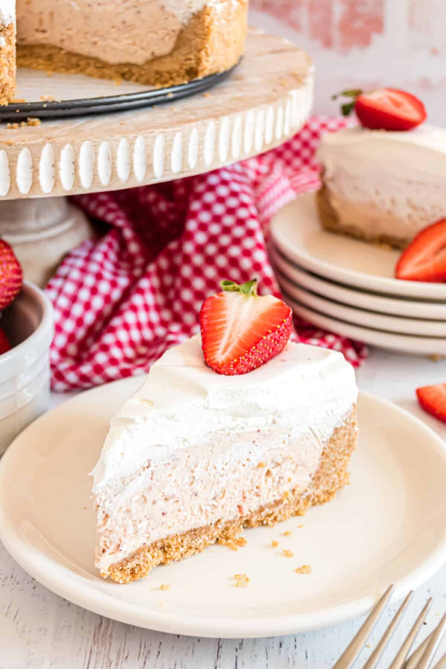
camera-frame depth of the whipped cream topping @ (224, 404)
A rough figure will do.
505 mm.
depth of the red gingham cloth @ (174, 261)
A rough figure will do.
705 mm.
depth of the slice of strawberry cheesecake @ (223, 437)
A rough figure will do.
511 mm.
